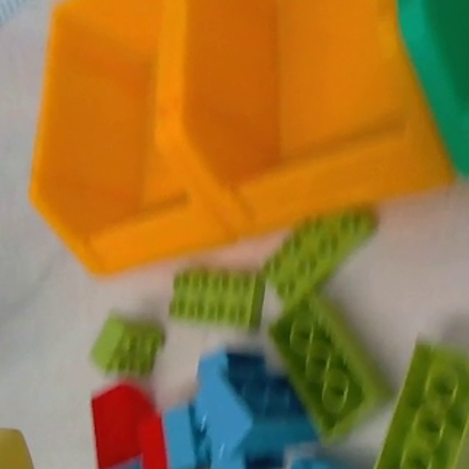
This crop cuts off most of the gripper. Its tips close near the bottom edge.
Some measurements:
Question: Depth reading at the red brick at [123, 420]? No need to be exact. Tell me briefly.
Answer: Estimated at 33 centimetres.

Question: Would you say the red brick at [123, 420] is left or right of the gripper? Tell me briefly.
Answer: Left, judging by the image.

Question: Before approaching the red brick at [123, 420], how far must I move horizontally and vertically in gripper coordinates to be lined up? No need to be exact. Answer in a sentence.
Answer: Move 11 centimetres to the left and 17 centimetres down.

